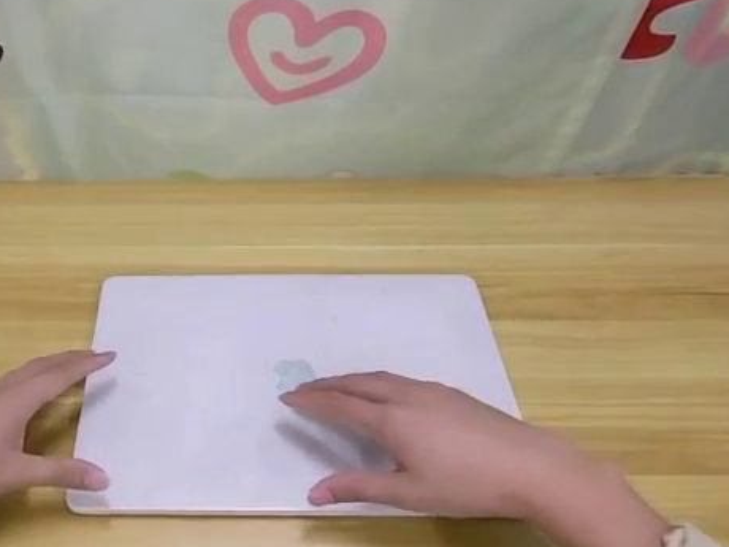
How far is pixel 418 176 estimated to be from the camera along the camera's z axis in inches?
29.06

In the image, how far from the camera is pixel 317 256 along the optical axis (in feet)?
2.076

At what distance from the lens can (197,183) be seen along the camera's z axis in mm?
700

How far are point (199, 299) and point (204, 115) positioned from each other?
0.603ft

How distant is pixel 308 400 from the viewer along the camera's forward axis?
0.475 meters

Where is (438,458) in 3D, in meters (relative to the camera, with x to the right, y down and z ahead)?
(0.036, 0.104, 0.406)

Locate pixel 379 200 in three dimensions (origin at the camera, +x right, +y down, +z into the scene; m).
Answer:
(0.013, -0.077, 0.709)

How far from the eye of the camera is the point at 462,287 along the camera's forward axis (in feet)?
2.058

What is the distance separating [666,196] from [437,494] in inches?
18.23

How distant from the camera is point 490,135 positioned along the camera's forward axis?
0.702 metres

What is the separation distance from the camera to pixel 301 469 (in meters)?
0.499

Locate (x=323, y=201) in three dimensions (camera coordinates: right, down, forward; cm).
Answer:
(-3.9, -7.5, 69.9)

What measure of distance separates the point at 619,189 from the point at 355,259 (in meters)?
0.281

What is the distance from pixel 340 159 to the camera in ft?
2.299

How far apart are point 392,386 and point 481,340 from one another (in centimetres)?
14.5

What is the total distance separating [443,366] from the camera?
1.865 feet
